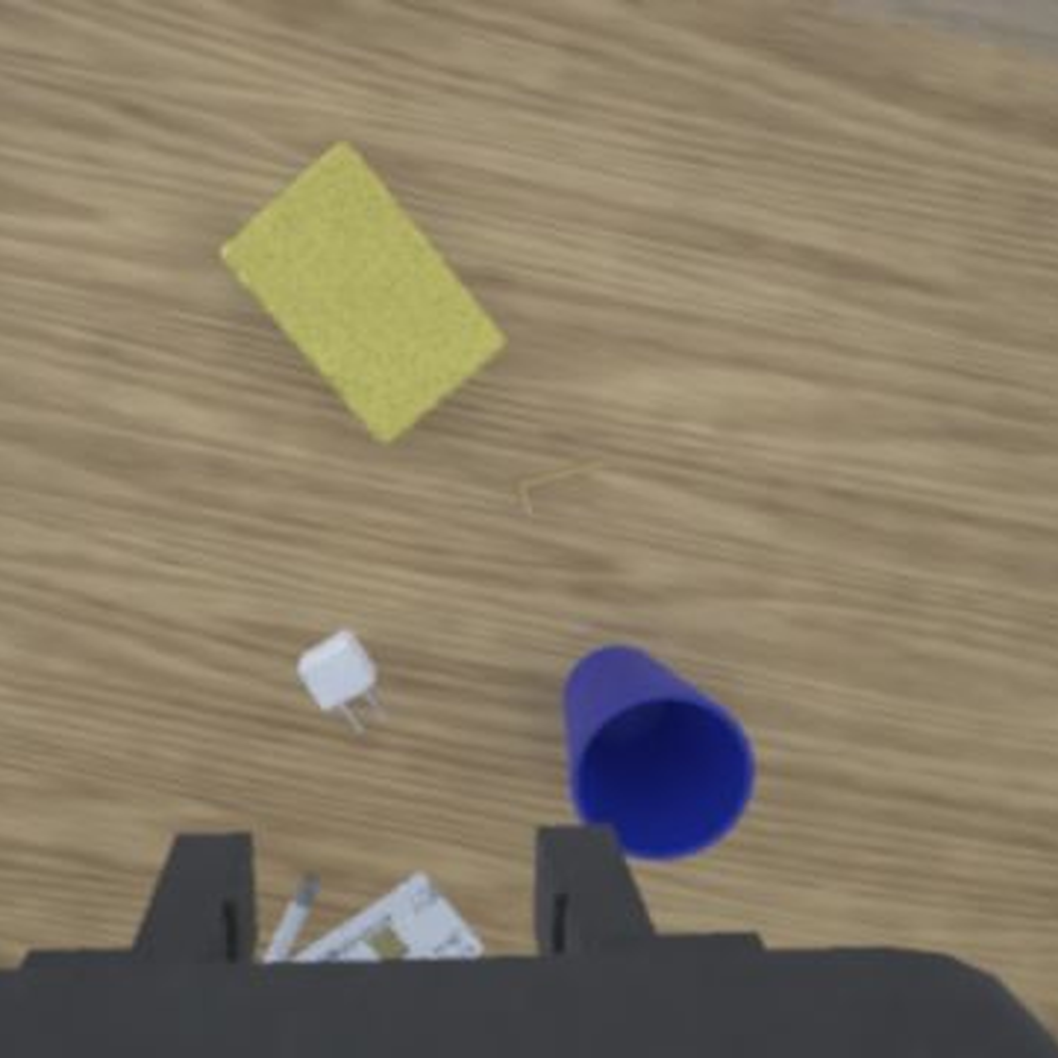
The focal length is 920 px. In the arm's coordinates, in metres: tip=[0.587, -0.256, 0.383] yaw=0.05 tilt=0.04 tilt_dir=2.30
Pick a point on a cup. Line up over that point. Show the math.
Cup: pixel (653, 756)
Going straight down, the gripper lands at: (404, 510)
Error right in the picture ≈ 0.114 m
Error up in the picture ≈ -0.111 m
Picture right, in the arm's axes = (cos(yaw), sin(yaw)) = (cos(0.05), sin(0.05)) = (0.999, 0.050)
Picture up, in the arm's axes = (-sin(yaw), cos(yaw)) = (-0.050, 0.999)
Move = error right · picture right + error up · picture up = 0.114 · (0.999, 0.050) + (-0.111) · (-0.050, 0.999) = (0.119, -0.105) m
New position = tip + move = (0.587, -0.256) + (0.119, -0.105) = (0.706, -0.361) m
Length of the move = √(0.119² + (-0.105)²) = 0.159 m
Lined up before the move (within 0.02 m)? 0.159 ≥ 0.02, so no
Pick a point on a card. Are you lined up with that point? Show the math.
Card: pixel (398, 930)
Going straight down, the gripper lands at: (404, 510)
Error right in the picture ≈ -0.005 m
Error up in the picture ≈ -0.214 m
Picture right, in the arm's axes = (cos(yaw), sin(yaw)) = (cos(0.05), sin(0.05)) = (0.999, 0.050)
Picture up, in the arm's axes = (-sin(yaw), cos(yaw)) = (-0.050, 0.999)
Move = error right · picture right + error up · picture up = -0.005 · (0.999, 0.050) + (-0.214) · (-0.050, 0.999) = (0.006, -0.214) m
New position = tip + move = (0.587, -0.256) + (0.006, -0.214) = (0.593, -0.470) m
Length of the move = √(0.006² + (-0.214)²) = 0.214 m
Lined up (within 0.02 m)? 0.214 ≥ 0.02, so no
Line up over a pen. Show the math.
Pen: pixel (295, 918)
Going straight down, the gripper lands at: (404, 510)
Error right in the picture ≈ -0.055 m
Error up in the picture ≈ -0.201 m
Picture right, in the arm's axes = (cos(yaw), sin(yaw)) = (cos(0.05), sin(0.05)) = (0.999, 0.050)
Picture up, in the arm's axes = (-sin(yaw), cos(yaw)) = (-0.050, 0.999)
Move = error right · picture right + error up · picture up = -0.055 · (0.999, 0.050) + (-0.201) · (-0.050, 0.999) = (-0.045, -0.204) m
New position = tip + move = (0.587, -0.256) + (-0.045, -0.204) = (0.542, -0.460) m
Length of the move = √((-0.045)² + (-0.204)²) = 0.209 m
Lined up before the move (within 0.02 m)? 0.209 ≥ 0.02, so no
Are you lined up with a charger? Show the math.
Charger: pixel (339, 674)
Going straight down, the gripper lands at: (404, 510)
Error right in the picture ≈ -0.030 m
Error up in the picture ≈ -0.072 m
Picture right, in the arm's axes = (cos(yaw), sin(yaw)) = (cos(0.05), sin(0.05)) = (0.999, 0.050)
Picture up, in the arm's axes = (-sin(yaw), cos(yaw)) = (-0.050, 0.999)
Move = error right · picture right + error up · picture up = -0.030 · (0.999, 0.050) + (-0.072) · (-0.050, 0.999) = (-0.026, -0.073) m
New position = tip + move = (0.587, -0.256) + (-0.026, -0.073) = (0.561, -0.329) m
Length of the move = √((-0.026)² + (-0.073)²) = 0.077 m
Lined up (within 0.02 m)? 0.077 ≥ 0.02, so no
